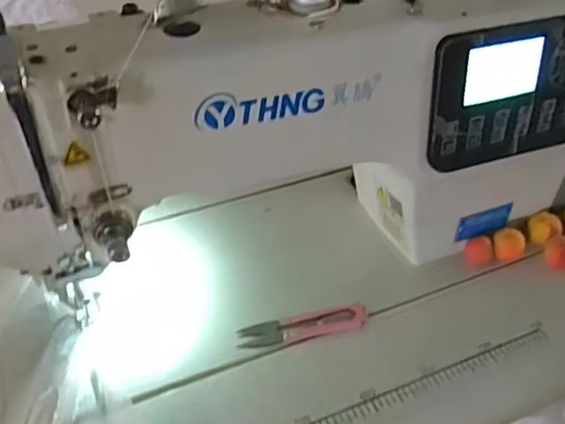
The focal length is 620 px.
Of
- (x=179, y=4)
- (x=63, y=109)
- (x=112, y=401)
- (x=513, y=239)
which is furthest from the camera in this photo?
(x=513, y=239)

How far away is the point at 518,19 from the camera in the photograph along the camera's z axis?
16.05 inches

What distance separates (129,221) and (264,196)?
0.212 m

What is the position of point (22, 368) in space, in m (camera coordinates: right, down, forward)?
(-0.191, 0.115, 0.471)

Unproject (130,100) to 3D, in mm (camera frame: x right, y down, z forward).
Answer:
(-86, -63, 361)

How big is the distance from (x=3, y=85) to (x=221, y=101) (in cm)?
11.9

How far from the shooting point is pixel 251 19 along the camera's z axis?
0.394 meters

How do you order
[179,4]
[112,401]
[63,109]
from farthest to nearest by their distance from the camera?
[112,401] → [179,4] → [63,109]

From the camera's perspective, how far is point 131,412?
431 mm

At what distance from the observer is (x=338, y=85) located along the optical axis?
39.8cm

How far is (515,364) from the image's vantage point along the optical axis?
459mm

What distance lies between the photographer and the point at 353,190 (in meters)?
0.599

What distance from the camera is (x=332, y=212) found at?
588 mm

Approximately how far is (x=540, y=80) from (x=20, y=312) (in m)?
0.425

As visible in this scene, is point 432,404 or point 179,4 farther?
point 432,404

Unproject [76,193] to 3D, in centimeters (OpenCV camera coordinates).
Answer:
(-12.3, -1.1, 38.2)

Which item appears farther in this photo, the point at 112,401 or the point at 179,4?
the point at 112,401

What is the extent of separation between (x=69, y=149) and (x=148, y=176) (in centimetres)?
5.3

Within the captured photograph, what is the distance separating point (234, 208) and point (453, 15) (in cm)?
28.4

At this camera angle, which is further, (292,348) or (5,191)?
(292,348)

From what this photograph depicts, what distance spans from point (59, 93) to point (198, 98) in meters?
0.076

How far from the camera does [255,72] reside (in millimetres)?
380

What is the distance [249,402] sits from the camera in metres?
0.441
